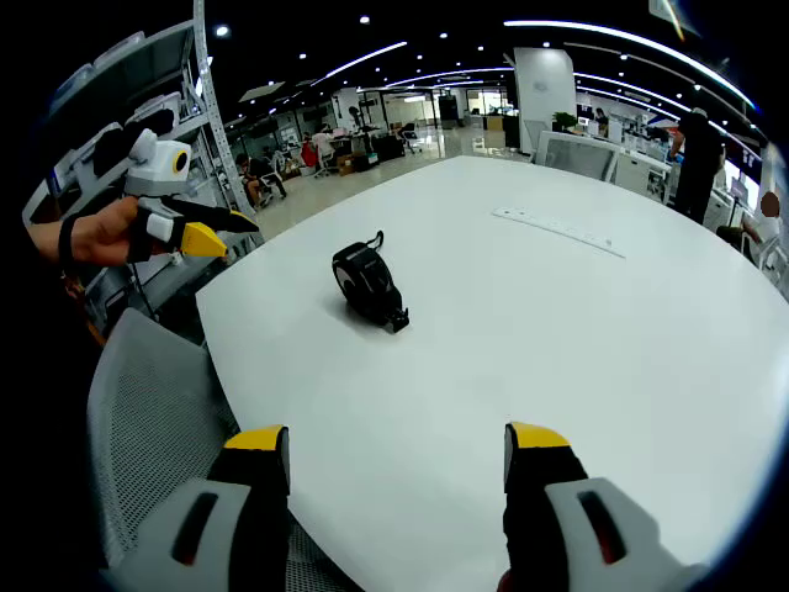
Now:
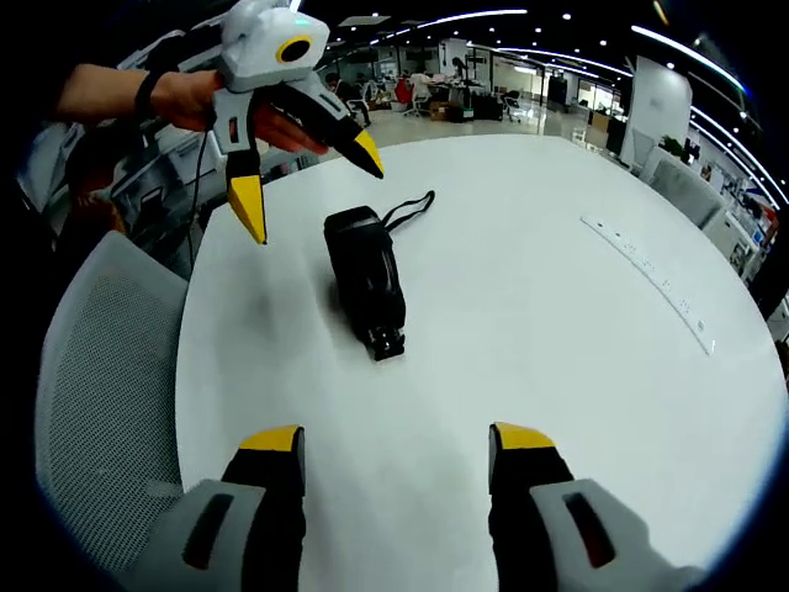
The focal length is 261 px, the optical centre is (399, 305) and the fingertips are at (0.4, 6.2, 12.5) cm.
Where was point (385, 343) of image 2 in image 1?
[397, 318]
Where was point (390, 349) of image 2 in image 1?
[400, 321]
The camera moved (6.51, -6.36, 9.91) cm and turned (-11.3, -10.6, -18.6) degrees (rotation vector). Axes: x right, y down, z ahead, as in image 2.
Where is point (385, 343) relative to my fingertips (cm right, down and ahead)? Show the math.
Match in image 1: (397, 318)
Lens distortion: small
Without the rotation = (397, 318) rotated by (11.3, 10.6, 18.6) degrees = (450, 273)
Shift in y = 273 - 343 = -70 px
Pixels from centre = 273 - 305 = -32 px
Depth = (focal length * move down - pixels from centre * move ahead) / shift = (261 * (-6.36) - (-32) * 9.91) / (-70) = (-1659.96 - (-317.12)) / (-70) = -1342.84 / (-70) = 19.2 cm
Right of the camera = (x - centre x) * depth / focal length = (385 - 399) * 19.2 / 261 = -1.0 cm
Down from the camera = (y - centre y) * depth / focal length = (343 - 305) * 19.2 / 261 = 2.8 cm
Offset = (right, down, depth) - fingertips = (-1.0, 2.8, 19.2) - (0.4, 6.2, 12.5) = (-1.4, -3.4, 6.7) cm
Is that point where the fingertips would close? no
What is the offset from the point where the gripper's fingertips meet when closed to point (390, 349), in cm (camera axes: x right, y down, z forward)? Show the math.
Match in image 1: (400, 321)
Lens distortion: small
Without the rotation = (400, 321) rotated by (11.3, 10.6, 18.6) degrees = (451, 277)
Shift in y = 277 - 349 = -72 px
Pixels from centre = 277 - 305 = -28 px
Depth = (focal length * move down - pixels from centre * move ahead) / shift = (261 * (-6.36) - (-28) * 9.91) / (-72) = (-1659.96 - (-277.48)) / (-72) = -1382.48 / (-72) = 19.2 cm
Right of the camera = (x - centre x) * depth / focal length = (390 - 399) * 19.2 / 261 = -0.7 cm
Down from the camera = (y - centre y) * depth / focal length = (349 - 305) * 19.2 / 261 = 3.2 cm
Offset = (right, down, depth) - fingertips = (-0.7, 3.2, 19.2) - (0.4, 6.2, 12.5) = (-1.1, -3.0, 6.7) cm
Is that point where the fingertips would close? no
